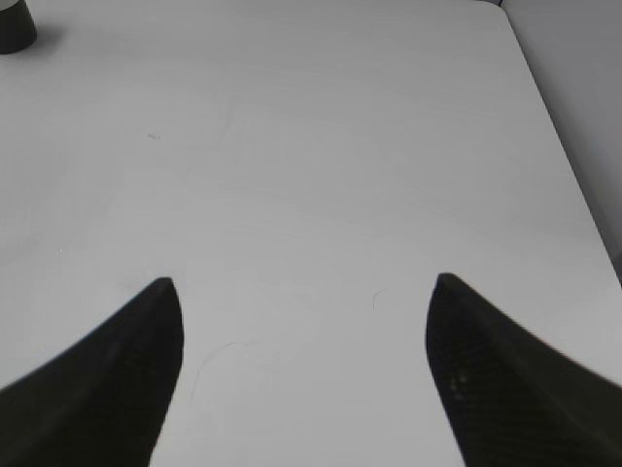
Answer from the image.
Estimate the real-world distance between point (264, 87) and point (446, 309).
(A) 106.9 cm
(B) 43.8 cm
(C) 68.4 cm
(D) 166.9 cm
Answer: B
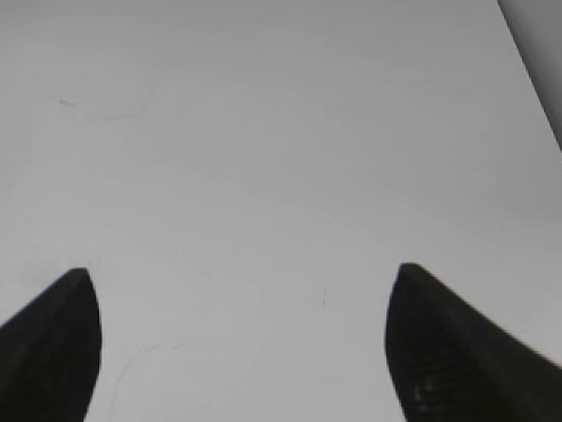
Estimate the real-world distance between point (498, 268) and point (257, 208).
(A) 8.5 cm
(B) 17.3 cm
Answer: B
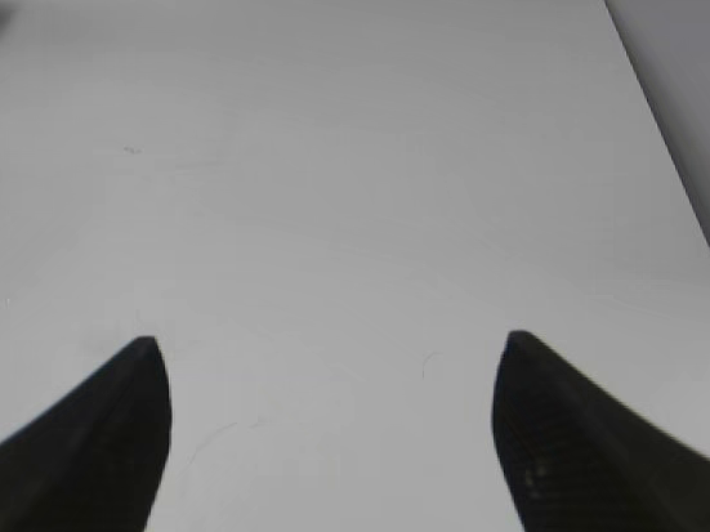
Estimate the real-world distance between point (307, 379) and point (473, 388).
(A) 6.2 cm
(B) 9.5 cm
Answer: B
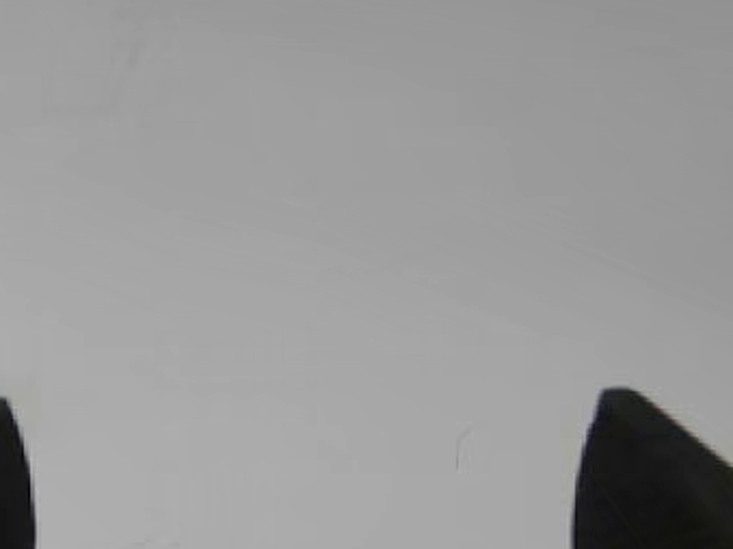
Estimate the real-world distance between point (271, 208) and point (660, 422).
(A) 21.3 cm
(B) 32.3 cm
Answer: B
